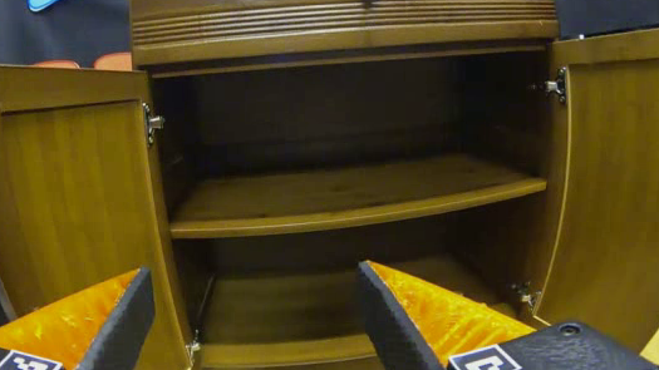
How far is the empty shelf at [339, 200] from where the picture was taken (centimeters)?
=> Approximately 58.8 cm.
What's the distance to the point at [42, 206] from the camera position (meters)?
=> 0.232 m from the camera.
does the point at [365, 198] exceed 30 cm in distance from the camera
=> yes
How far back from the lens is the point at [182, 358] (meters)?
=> About 0.518 m from the camera.
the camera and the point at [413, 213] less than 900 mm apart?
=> yes
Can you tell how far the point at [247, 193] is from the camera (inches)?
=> Estimated at 25.2 in.
